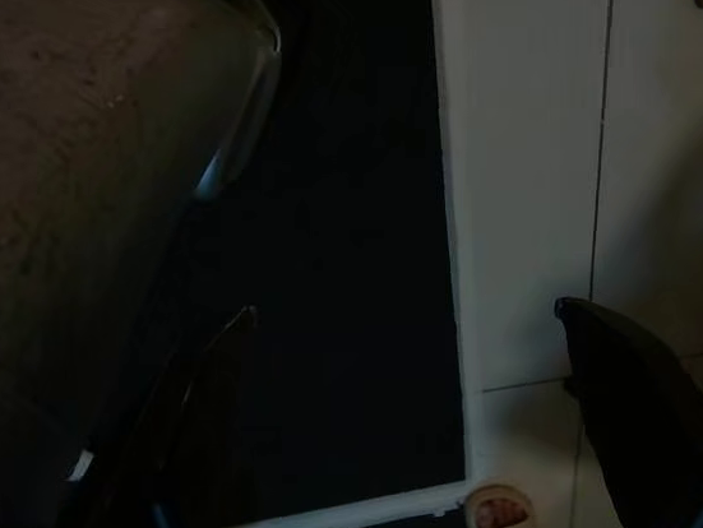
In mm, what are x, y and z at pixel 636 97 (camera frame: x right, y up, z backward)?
(352, 206, -613)

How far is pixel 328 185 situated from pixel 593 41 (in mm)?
357

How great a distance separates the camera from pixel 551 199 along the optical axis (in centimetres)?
65.6

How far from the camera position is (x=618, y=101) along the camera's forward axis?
613 millimetres

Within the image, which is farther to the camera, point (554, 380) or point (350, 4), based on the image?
point (554, 380)

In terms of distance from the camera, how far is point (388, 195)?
634mm

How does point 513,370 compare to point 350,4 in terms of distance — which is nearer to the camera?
point 350,4

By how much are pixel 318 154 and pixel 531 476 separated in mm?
639

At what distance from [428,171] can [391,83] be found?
11.5cm

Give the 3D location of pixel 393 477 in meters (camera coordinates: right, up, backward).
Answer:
(0.069, -0.347, -0.843)

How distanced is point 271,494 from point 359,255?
443 mm

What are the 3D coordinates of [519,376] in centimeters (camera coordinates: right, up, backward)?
(25.4, -17.0, -77.2)

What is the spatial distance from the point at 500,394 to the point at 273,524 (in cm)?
43.4

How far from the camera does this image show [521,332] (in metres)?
0.737

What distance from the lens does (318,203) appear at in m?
0.630

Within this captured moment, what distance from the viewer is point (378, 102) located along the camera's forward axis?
58.4 cm

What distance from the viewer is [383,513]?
0.873 m

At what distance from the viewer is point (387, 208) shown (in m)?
0.641

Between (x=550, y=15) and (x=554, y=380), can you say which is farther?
(x=554, y=380)

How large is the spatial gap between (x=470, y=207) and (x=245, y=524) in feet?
2.083

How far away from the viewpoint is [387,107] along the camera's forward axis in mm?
588
